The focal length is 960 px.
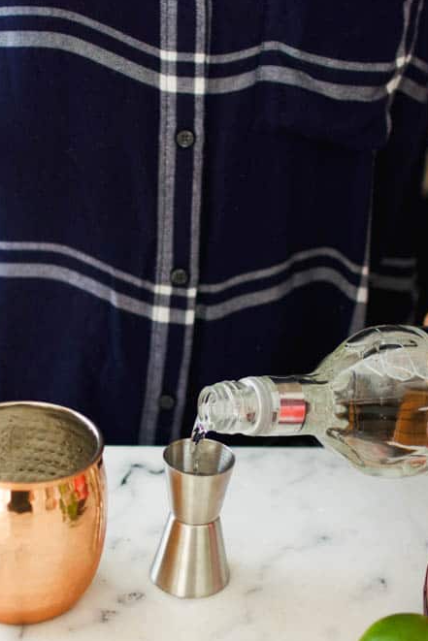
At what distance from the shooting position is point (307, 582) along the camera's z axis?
0.74 m

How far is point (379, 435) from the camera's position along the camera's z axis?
2.53ft

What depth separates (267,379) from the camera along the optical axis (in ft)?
2.23

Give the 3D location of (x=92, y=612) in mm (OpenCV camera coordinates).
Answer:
(-87, 209, 693)

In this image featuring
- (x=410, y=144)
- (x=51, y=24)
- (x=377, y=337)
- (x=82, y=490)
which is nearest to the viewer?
(x=82, y=490)

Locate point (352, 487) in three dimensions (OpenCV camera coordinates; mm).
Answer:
(123, 148, 855)

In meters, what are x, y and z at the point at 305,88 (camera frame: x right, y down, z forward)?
(0.10, -0.24, 1.00)

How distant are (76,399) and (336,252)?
0.34 meters

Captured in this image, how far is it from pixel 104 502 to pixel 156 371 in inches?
15.8

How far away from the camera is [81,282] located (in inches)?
40.9

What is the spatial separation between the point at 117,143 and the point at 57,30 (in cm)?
13

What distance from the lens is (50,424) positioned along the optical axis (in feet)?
2.36

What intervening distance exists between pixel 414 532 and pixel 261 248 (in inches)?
15.0

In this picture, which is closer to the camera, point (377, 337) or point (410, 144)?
point (377, 337)

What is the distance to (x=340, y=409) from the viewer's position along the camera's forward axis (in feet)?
2.49

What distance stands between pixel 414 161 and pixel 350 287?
0.57ft

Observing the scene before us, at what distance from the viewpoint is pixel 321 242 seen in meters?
1.10

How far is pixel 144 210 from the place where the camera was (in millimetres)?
1005

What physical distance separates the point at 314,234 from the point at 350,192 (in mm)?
62

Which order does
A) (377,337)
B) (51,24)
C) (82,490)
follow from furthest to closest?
1. (51,24)
2. (377,337)
3. (82,490)

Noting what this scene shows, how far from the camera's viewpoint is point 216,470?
0.71 m

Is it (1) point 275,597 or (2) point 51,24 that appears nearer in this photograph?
(1) point 275,597

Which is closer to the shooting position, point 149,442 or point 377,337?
point 377,337
